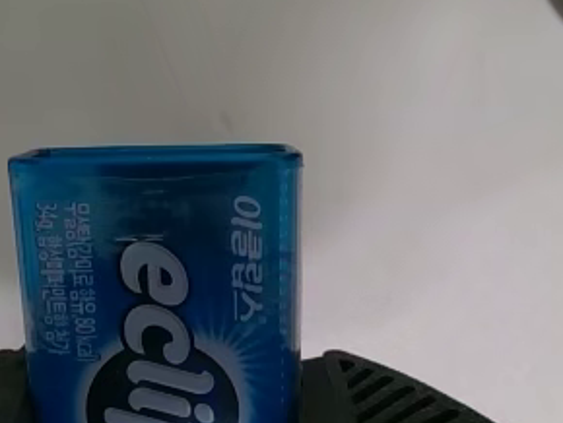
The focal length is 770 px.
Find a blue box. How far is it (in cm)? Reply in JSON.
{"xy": [158, 251], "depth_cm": 9.9}
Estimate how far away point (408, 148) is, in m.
0.164
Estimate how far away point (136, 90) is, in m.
0.155
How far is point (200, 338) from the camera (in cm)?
10.2
